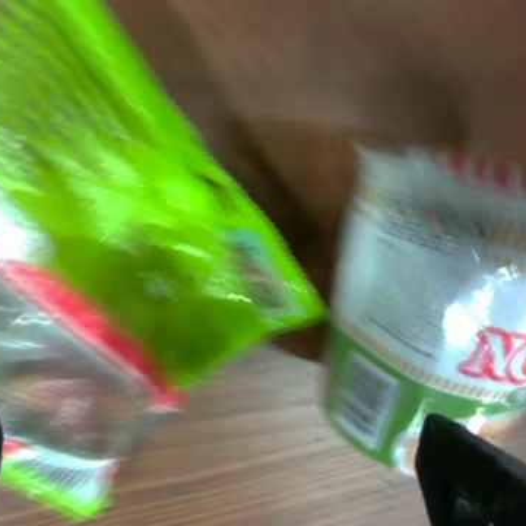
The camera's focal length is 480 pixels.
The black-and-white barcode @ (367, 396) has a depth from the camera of 18 centimeters.
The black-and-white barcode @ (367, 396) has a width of 2 centimeters.
